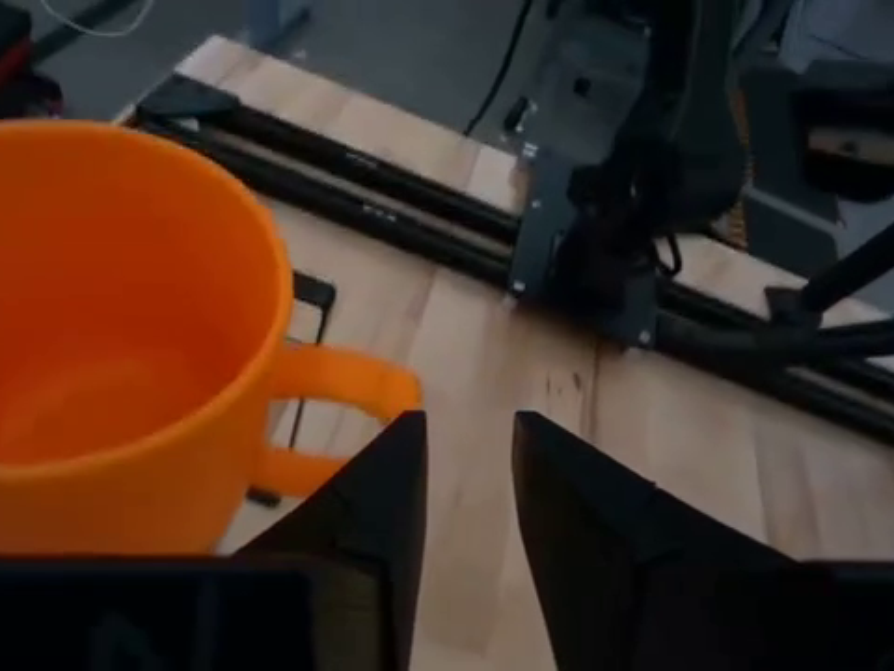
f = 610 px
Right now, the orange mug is 12.4 cm from the gripper tips.
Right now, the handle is 5.3 cm from the gripper tips.
